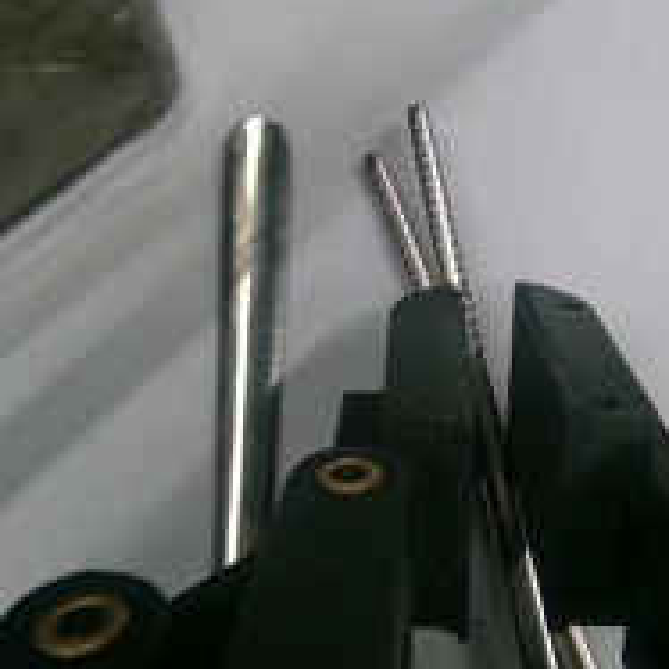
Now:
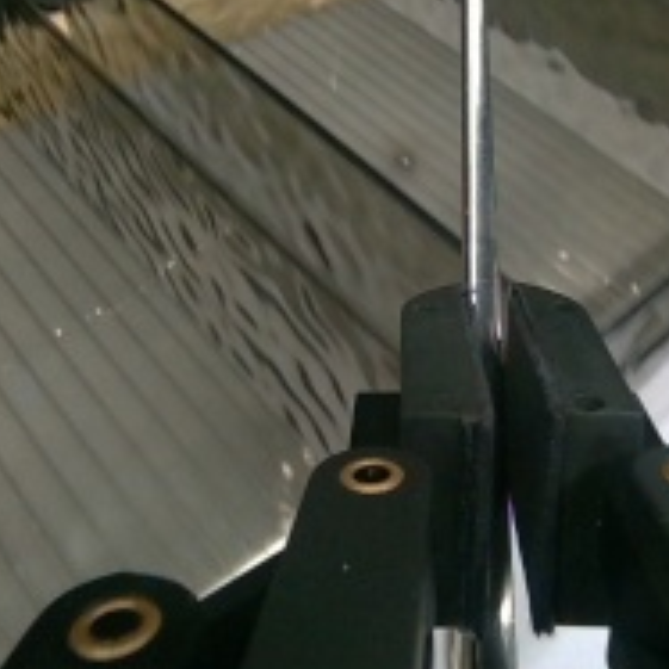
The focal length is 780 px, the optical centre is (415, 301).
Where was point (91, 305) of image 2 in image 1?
out of view
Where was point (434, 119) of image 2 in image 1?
out of view
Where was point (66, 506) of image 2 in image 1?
out of view
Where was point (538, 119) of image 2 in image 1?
out of view
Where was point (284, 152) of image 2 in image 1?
out of view
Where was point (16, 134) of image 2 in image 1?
out of view
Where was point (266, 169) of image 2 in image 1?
out of view
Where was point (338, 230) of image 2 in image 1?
out of view
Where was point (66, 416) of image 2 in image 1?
out of view
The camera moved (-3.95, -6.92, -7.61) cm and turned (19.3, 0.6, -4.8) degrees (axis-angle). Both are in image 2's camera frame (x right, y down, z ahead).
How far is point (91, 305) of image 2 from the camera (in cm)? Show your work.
Match in image 1: out of view, so can't triangulate
Estimated depth ≈ 25.1 cm
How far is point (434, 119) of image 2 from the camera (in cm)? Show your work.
Match in image 1: out of view, so can't triangulate
Estimated depth ≈ 33.5 cm
